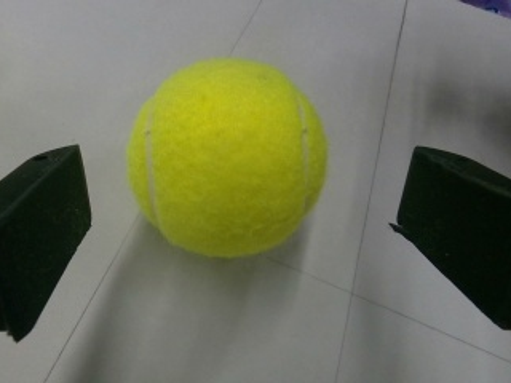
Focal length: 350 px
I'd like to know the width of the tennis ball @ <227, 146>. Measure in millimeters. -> 58 millimeters.
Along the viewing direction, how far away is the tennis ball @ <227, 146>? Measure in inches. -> 3.5 inches.
